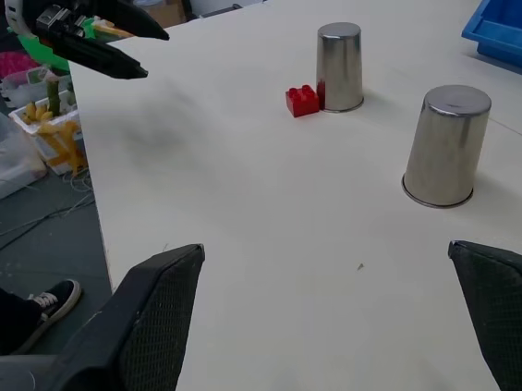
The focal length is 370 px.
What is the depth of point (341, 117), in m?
0.418
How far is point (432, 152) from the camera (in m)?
0.281
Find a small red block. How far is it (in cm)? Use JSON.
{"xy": [303, 100], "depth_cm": 41.9}
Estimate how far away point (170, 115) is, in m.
0.464
